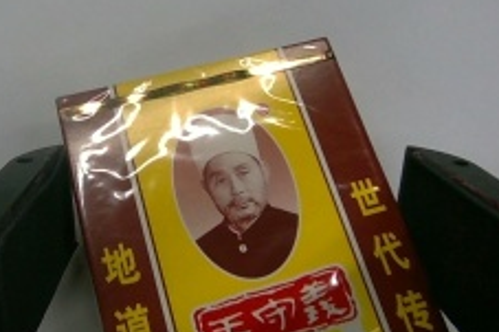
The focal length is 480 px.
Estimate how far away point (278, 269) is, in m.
0.085
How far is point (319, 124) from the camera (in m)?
0.095
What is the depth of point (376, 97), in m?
0.124
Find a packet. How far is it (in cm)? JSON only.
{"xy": [271, 315], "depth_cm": 8.3}
